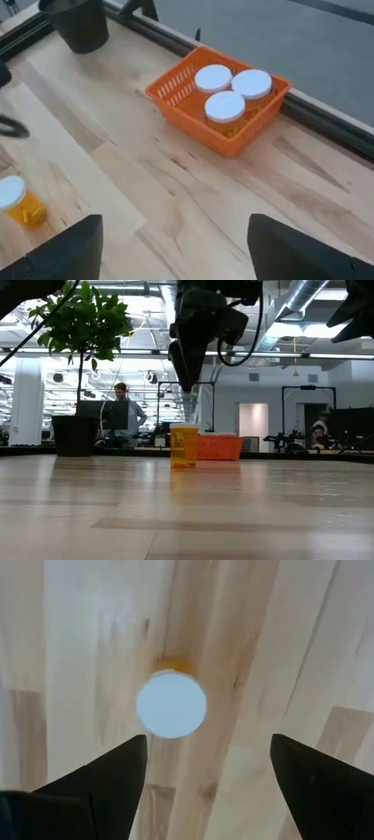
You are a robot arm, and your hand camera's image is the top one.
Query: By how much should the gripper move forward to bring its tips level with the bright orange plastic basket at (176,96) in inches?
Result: 15.8 inches
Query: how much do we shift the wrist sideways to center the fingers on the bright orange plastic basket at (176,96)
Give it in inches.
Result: right by 1.4 inches
